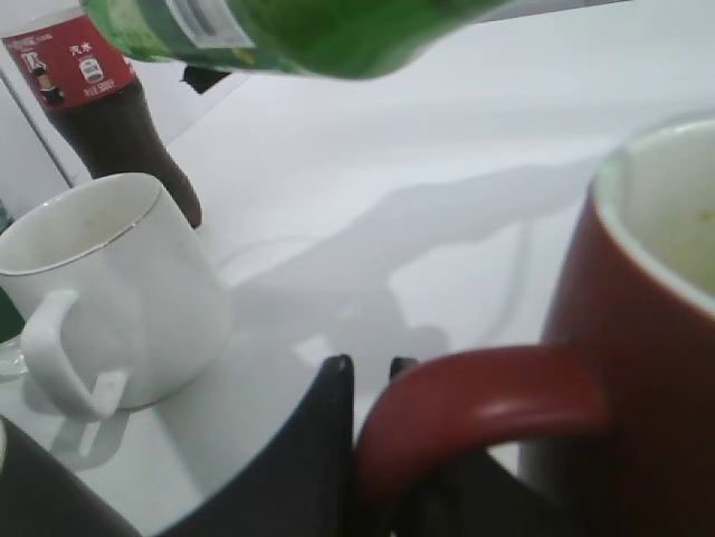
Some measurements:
Could you estimate how far the point at column 325, row 349 is from the camera?
Answer:
Approximately 10.7 inches
Give the pixel coordinates of the cola bottle. If it isn't there, say 'n/a'.
Answer:
column 99, row 100
Of the cup wall at pixel column 649, row 335 and the point at column 360, row 332, is the latter farther from the camera? Write 1 for yes and 0 for no. If it isn't there, say 'n/a'.
Answer:
1
Distance of the point at column 27, row 304 from the lens?
Answer:
Approximately 9.3 inches
Find a white mug. Give the pixel, then the depth in inches. If it isn't there, say 'n/a'.
Answer:
column 99, row 291, 9.2 inches
